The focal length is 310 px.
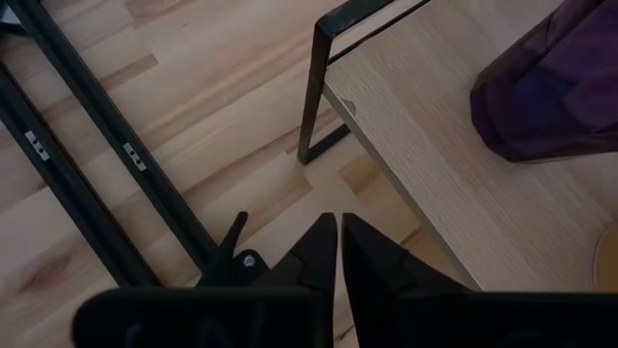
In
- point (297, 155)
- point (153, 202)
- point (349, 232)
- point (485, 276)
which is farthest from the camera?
point (297, 155)

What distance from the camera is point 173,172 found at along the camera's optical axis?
0.272 m

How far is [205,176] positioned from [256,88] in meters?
0.095

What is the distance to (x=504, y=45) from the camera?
0.181 meters

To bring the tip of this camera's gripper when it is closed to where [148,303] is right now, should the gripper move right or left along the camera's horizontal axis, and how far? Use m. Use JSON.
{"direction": "left", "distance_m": 0.028}

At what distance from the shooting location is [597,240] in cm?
16.9

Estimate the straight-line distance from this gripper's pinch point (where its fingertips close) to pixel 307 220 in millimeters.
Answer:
177

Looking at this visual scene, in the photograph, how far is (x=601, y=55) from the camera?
0.105 metres

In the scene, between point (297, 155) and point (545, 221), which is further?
point (297, 155)

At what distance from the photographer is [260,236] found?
27.6 cm

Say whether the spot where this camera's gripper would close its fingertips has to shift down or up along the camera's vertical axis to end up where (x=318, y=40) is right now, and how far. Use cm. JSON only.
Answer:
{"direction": "up", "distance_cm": 7.8}

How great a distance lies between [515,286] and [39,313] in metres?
0.330

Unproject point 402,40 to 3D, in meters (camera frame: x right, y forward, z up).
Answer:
(0.050, 0.170, 0.075)

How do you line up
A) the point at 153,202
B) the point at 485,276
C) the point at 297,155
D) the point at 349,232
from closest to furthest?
the point at 349,232, the point at 485,276, the point at 153,202, the point at 297,155

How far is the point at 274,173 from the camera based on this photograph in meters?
0.287

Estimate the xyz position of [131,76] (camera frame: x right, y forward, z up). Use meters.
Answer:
(-0.161, 0.278, 0.090)

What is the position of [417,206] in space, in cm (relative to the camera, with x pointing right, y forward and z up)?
(5.4, 15.8, -1.5)

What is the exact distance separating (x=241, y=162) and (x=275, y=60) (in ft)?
0.350

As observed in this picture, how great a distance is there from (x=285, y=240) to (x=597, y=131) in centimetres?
22.1

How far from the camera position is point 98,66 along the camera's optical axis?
0.274m

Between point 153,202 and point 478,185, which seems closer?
point 478,185

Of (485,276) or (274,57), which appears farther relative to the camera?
(274,57)

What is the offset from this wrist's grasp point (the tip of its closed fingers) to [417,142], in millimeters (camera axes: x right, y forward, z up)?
(45, 52, 37)

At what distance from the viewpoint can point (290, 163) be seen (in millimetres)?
290

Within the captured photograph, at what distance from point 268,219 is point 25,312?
199 millimetres

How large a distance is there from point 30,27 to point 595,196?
427 mm

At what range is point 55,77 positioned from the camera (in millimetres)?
270
